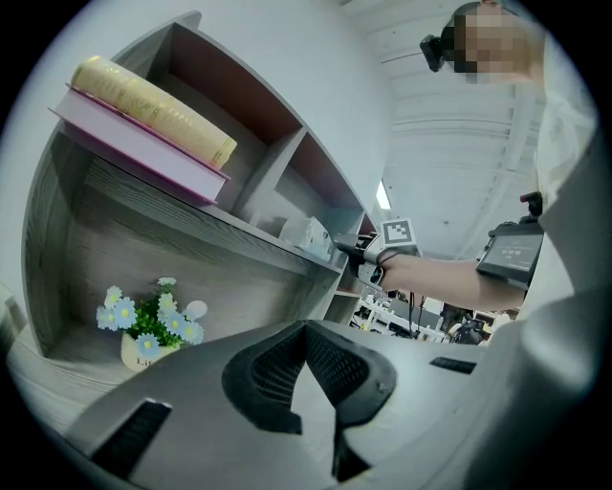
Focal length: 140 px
Operator: From the camera, how far is the spot at [177, 254]?
Robot: 235 mm
Operator: Tell me if the spot at [338, 344] is nearer to the camera than 50 mm. Answer yes or no.
Robot: no
Operator: I'm wondering how far the spot at [351, 189] is from the spot at [423, 282].
Robot: 287 mm
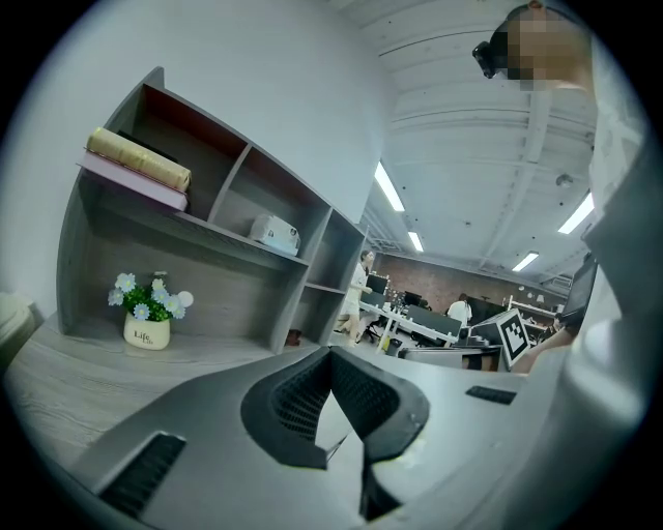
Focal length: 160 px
Operator: From the camera, how far is the spot at [435, 254]?
Robot: 4501 mm
Operator: Tell me if the spot at [286, 273] is nearer to the camera than 200 mm. Answer yes or no.
Robot: no
Operator: I'm wondering how far the spot at [435, 254] is from the spot at [365, 152].
Robot: 4865 mm
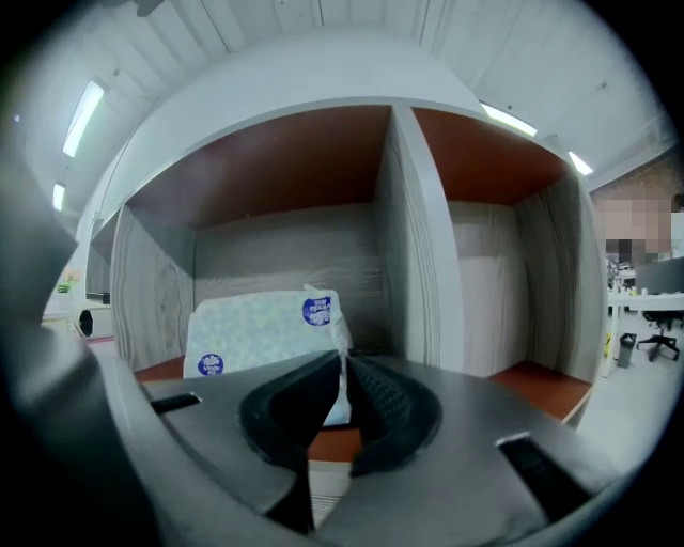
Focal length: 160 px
Operator: From the camera, how far is the spot at [265, 156]?
Robot: 114 mm
Operator: Tell me if the spot at [378, 342] is nearer to the camera than 400 mm. Answer yes or no.
Robot: yes
Operator: I'm wondering how far the spot at [203, 190] is from the spot at [362, 172].
Robot: 176 mm
